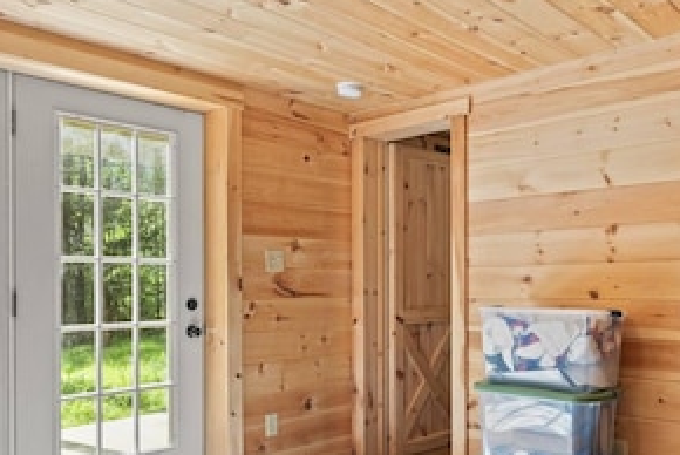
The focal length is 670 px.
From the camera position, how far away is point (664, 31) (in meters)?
2.80

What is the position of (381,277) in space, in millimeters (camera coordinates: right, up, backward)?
(284, -337, -4372)

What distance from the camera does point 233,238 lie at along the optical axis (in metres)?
3.77

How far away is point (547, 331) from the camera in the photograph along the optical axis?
2843 mm

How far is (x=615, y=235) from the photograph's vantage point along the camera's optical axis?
119 inches

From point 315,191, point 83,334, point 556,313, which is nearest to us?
point 556,313

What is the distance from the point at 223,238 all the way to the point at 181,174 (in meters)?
0.41

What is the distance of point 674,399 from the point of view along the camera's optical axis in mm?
2762

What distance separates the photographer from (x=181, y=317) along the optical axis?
12.3 feet

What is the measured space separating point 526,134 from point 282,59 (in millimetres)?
1260

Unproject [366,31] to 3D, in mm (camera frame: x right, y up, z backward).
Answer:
(132, 813, -2943)

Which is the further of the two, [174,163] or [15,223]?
[174,163]

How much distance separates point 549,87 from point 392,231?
148 centimetres

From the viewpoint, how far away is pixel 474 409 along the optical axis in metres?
3.56

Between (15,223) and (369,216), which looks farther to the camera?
(369,216)

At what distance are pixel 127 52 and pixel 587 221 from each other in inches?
90.7

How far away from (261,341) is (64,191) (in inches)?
49.5

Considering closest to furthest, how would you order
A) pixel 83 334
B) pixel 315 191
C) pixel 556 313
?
pixel 556 313
pixel 83 334
pixel 315 191

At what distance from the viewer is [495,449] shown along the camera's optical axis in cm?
294

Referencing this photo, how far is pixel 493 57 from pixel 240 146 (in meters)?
1.46

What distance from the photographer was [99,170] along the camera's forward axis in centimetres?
350

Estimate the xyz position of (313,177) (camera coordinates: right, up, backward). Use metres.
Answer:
(-0.14, 0.29, -4.21)
